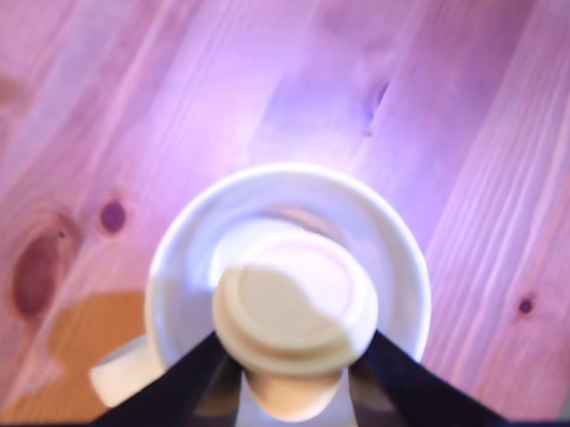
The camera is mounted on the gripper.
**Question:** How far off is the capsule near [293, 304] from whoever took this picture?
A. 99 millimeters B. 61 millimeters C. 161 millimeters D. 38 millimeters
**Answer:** A.

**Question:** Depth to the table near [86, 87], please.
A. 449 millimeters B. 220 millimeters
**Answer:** B.

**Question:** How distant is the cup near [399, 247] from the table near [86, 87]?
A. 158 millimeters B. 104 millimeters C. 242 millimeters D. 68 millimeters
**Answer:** A.

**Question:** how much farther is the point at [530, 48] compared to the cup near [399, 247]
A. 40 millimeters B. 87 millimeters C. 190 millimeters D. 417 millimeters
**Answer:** B.

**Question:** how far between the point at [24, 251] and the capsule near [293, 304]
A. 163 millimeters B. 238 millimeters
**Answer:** A.

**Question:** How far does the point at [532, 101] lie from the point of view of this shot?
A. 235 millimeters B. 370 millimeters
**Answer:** A.

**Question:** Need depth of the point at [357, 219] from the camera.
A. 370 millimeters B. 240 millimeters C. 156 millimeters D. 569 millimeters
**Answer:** C.

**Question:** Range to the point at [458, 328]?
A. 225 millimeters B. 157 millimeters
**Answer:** A.

